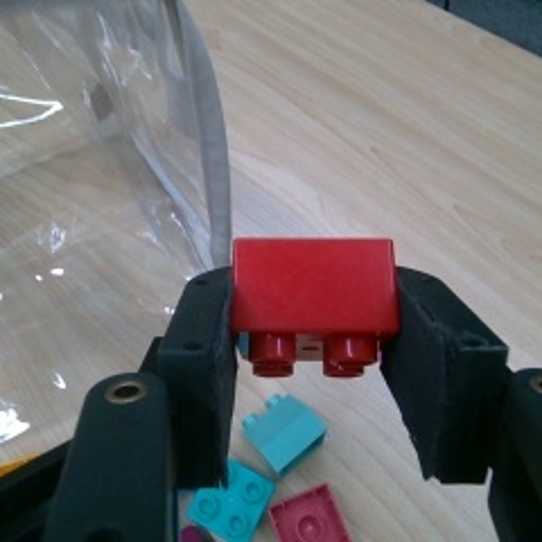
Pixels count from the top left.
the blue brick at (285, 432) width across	3.0 cm
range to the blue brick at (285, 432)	23.4 cm
